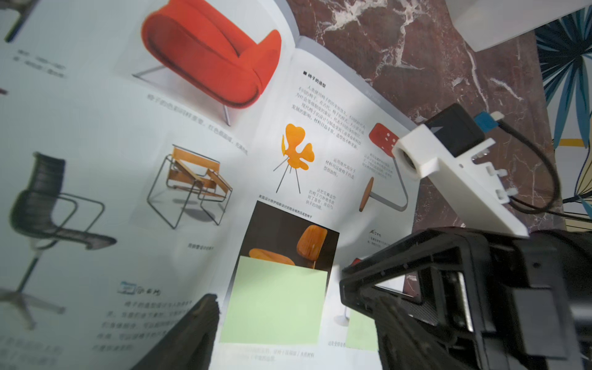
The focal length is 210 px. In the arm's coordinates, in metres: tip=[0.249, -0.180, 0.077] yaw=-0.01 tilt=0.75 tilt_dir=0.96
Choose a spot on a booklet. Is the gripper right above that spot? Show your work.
Booklet: pixel (200, 165)
Where the gripper would land: (255, 269)
Error right in the picture ≈ -0.040 m
Error up in the picture ≈ 0.064 m
Picture right, in the arm's axes = (cos(yaw), sin(yaw)) = (cos(-0.01), sin(-0.01)) = (1.000, -0.010)
Picture up, in the arm's axes = (-sin(yaw), cos(yaw)) = (0.010, 1.000)
Move = error right × picture right + error up × picture up = -0.040 × (1.000, -0.010) + 0.064 × (0.010, 1.000) = (-0.039, 0.064) m
New position = tip + move = (0.249, -0.180) + (-0.039, 0.064) = (0.210, -0.116) m
Distance to move = √((-0.039)² + 0.064²) = 0.075 m
Lined up (within 0.02 m)? 0.075 ≥ 0.02, so no
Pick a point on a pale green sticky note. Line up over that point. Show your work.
Pale green sticky note: pixel (274, 312)
Where the gripper would land: (255, 269)
Error right in the picture ≈ 0.015 m
Error up in the picture ≈ -0.031 m
Picture right, in the arm's axes = (cos(yaw), sin(yaw)) = (cos(-0.01), sin(-0.01)) = (1.000, -0.010)
Picture up, in the arm's axes = (-sin(yaw), cos(yaw)) = (0.010, 1.000)
Move = error right × picture right + error up × picture up = 0.015 × (1.000, -0.010) + (-0.031) × (0.010, 1.000) = (0.015, -0.031) m
New position = tip + move = (0.249, -0.180) + (0.015, -0.031) = (0.264, -0.211) m
Distance to move = √(0.015² + (-0.031)²) = 0.034 m
Lined up before moving (within 0.02 m)? 0.034 ≥ 0.02, so no
